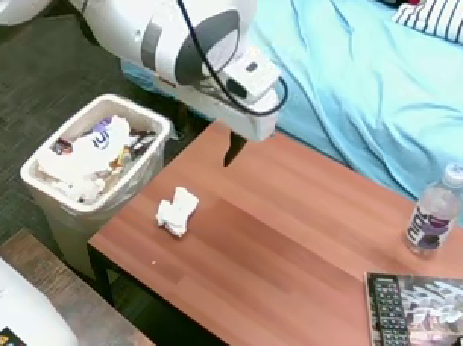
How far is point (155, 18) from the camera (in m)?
0.642
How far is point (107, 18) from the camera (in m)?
0.669
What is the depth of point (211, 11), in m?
0.648
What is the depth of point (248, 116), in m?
0.787
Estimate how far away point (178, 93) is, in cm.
86.0
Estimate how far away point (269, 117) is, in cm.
78.2
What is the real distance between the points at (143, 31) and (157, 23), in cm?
1.9
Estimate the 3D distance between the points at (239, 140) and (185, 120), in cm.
10.4
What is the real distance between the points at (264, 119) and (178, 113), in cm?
17.1
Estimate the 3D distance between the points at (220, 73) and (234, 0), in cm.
10.5
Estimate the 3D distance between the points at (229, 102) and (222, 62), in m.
0.125
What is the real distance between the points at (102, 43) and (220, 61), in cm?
14.2
